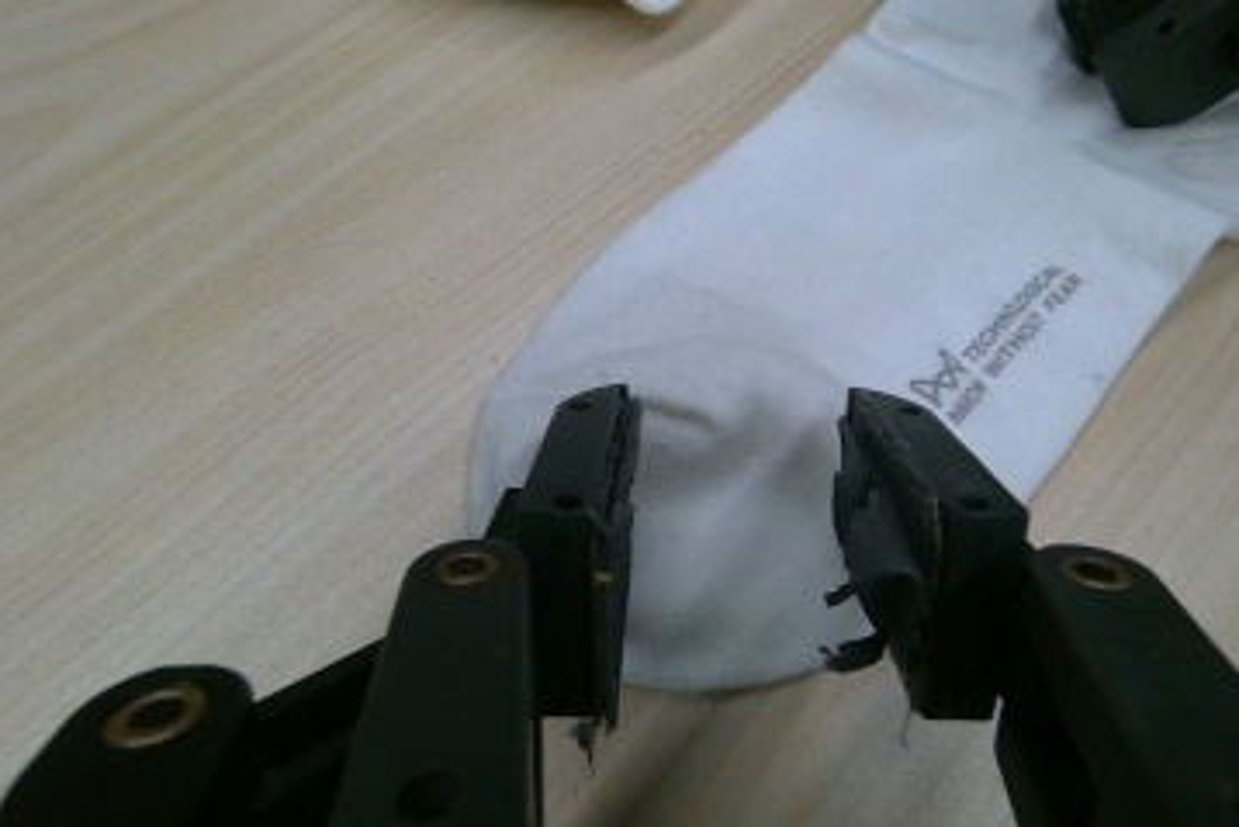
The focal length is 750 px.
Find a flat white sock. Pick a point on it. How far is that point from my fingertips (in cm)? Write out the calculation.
Where the fingertips would meet: at (739, 465), depth ≈ 11.4 cm
Flat white sock: at (908, 326), depth ≈ 13.4 cm
Forward = object depth - fingertip depth = 13.4 - 11.4 = 2.0 cm
Right of the fingertips ≈ 3.2 cm
Down from the fingertips ≈ -2.3 cm
Total distance = √(forward² + right² + down²) = √(2.0² + 3.2² + (-2.3)²) = 4.4 cm
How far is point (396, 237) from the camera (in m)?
0.135
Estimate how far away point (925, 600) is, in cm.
7.2
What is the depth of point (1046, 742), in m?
0.066
